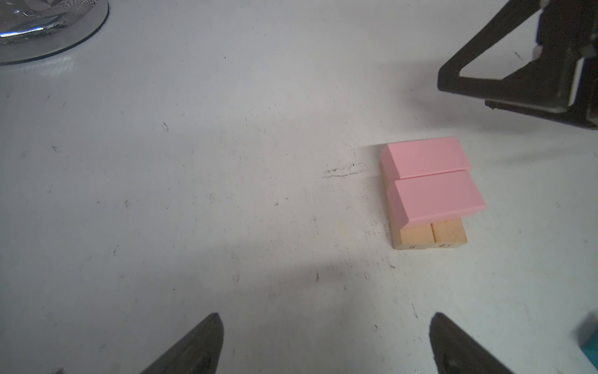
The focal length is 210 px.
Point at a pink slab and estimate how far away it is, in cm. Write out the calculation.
Pixel: (428, 199)
Edges: (391, 206), (477, 189)
Span in pixels = sqrt((477 - 391)^2 + (206 - 189)^2) = 88 px
Physical span: about 6.3 cm
Depth = focal length * physical span / span in pixels = 210 * 6.3 / 88 = 15.0 cm
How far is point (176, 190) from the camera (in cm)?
15.6
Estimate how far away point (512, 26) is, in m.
0.13
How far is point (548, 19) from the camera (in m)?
0.11
